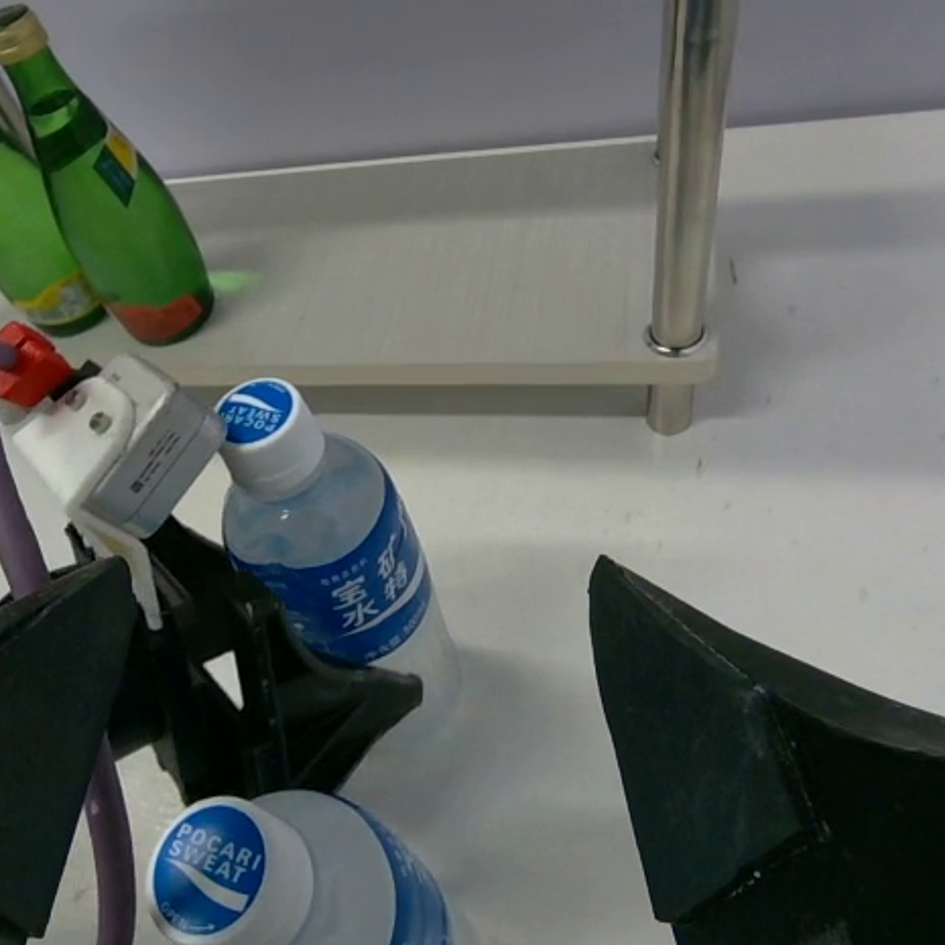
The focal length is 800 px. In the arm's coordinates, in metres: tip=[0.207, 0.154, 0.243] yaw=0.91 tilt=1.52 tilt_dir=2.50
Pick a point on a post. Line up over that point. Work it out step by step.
Post: at (700, 29)
Where the gripper would land: (510, 861)
Error right in the picture ≈ 0.112 m
Error up in the picture ≈ 0.225 m
Picture right, in the arm's axes = (cos(yaw), sin(yaw)) = (cos(0.91), sin(0.91)) = (0.614, 0.790)
Picture up, in the arm's axes = (-sin(yaw), cos(yaw)) = (-0.790, 0.614)
Move = error right × picture right + error up × picture up = 0.112 × (0.614, 0.790) + 0.225 × (-0.790, 0.614) = (-0.109, 0.227) m
New position = tip + move = (0.207, 0.154) + (-0.109, 0.227) = (0.098, 0.381) m
Length of the move = √((-0.109)² + 0.227²) = 0.252 m
Already lined up (within 0.02 m)? 0.252 ≥ 0.02, so no
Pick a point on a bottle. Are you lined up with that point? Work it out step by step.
Bottle: at (127, 228)
Where the gripper would land: (510, 861)
Error right in the picture ≈ -0.168 m
Error up in the picture ≈ 0.295 m
Picture right, in the arm's axes = (cos(yaw), sin(yaw)) = (cos(0.91), sin(0.91)) = (0.614, 0.790)
Picture up, in the arm's axes = (-sin(yaw), cos(yaw)) = (-0.790, 0.614)
Move = error right × picture right + error up × picture up = -0.168 × (0.614, 0.790) + 0.295 × (-0.790, 0.614) = (-0.336, 0.048) m
New position = tip + move = (0.207, 0.154) + (-0.336, 0.048) = (-0.129, 0.202) m
Length of the move = √((-0.336)² + 0.048²) = 0.339 m
Lined up (within 0.02 m)? 0.339 ≥ 0.02, so no
